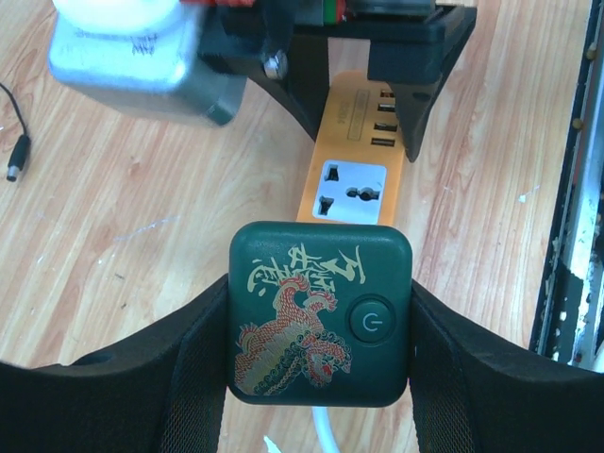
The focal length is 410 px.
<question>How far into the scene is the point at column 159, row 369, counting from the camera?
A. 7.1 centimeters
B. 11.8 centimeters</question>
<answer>A</answer>
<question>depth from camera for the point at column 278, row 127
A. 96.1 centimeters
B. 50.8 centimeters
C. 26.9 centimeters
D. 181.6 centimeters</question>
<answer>C</answer>
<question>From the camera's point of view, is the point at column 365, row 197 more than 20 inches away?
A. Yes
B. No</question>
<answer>B</answer>
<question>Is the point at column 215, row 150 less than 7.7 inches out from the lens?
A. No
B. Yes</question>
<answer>A</answer>
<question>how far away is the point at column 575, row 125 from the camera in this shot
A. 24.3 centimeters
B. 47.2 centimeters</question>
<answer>A</answer>
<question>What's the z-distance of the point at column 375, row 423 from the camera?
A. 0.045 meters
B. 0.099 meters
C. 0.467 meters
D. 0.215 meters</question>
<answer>D</answer>
